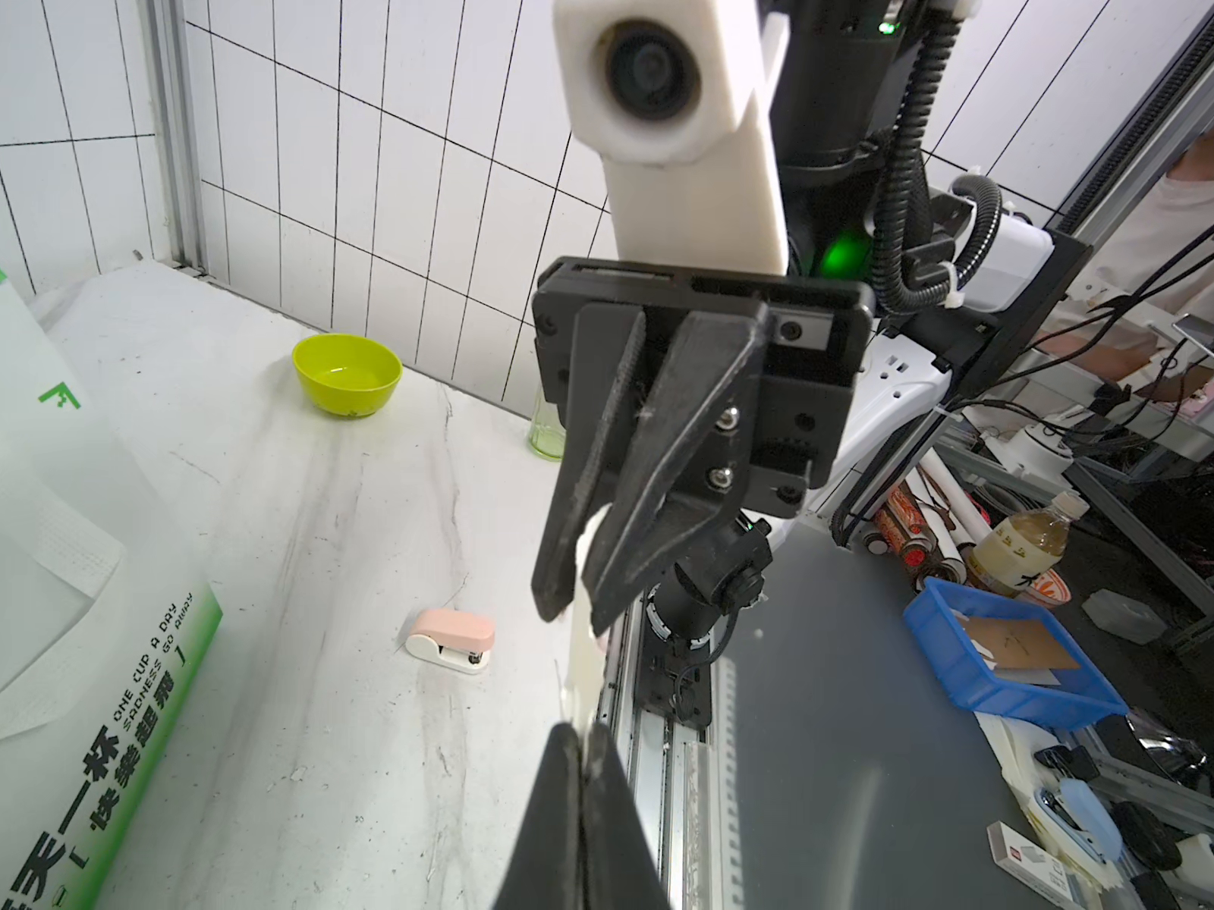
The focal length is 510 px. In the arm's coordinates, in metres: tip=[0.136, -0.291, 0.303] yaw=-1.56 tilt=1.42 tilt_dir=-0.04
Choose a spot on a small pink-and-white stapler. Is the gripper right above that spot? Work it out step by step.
Small pink-and-white stapler: at (452, 635)
Going straight down, the gripper lands: below the picture
Error right in the picture ≈ -0.012 m
Error up in the picture ≈ 0.197 m
Picture right, in the arm's axes = (cos(yaw), sin(yaw)) = (cos(-1.56), sin(-1.56)) = (0.011, -1.000)
Picture up, in the arm's axes = (-sin(yaw), cos(yaw)) = (1.000, 0.011)
Move = error right * picture right + error up * picture up = -0.012 * (0.011, -1.000) + 0.197 * (1.000, 0.011) = (0.197, 0.014) m
Goal = tip + move = (0.136, -0.291) + (0.197, 0.014) = (0.333, -0.277) m
Distance to move = sqrt(0.197^2 + 0.014^2) = 0.197 m
Lined up (within 0.02 m)? 0.197 >= 0.02, so no
